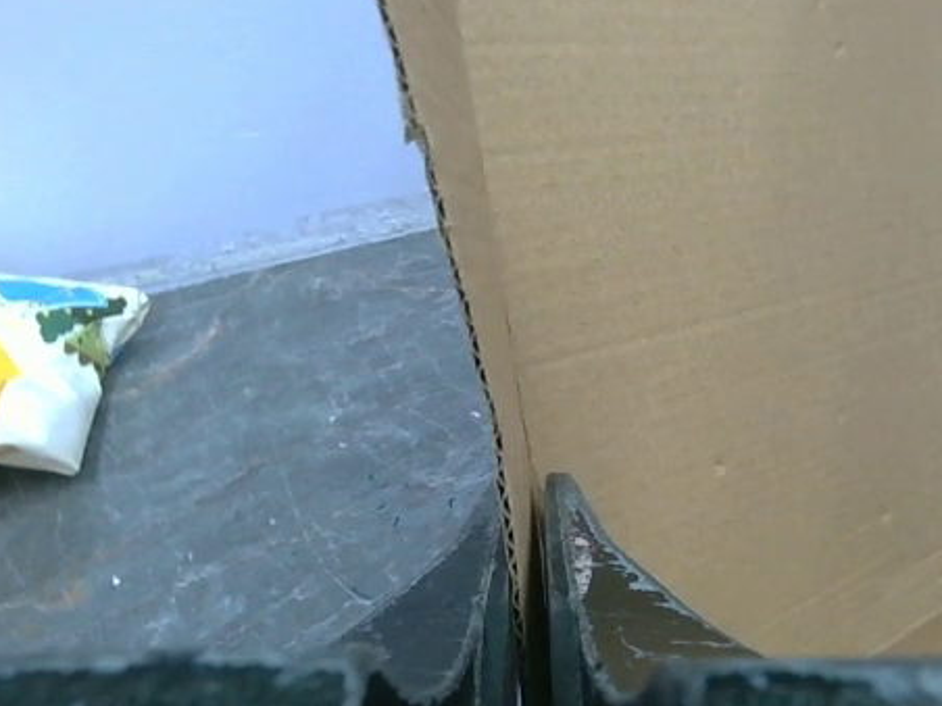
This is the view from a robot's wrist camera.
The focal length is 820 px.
The compact ready-made brown cardboard box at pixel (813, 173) lies roughly 10.8 centimeters from the fingertips.
